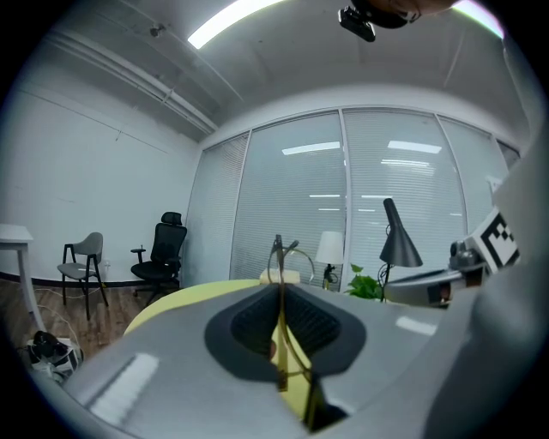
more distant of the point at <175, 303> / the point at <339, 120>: point at <339, 120>
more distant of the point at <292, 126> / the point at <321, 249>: point at <292, 126>
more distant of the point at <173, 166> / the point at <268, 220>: point at <173, 166>
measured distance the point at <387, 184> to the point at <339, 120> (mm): 787
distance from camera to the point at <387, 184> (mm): 787
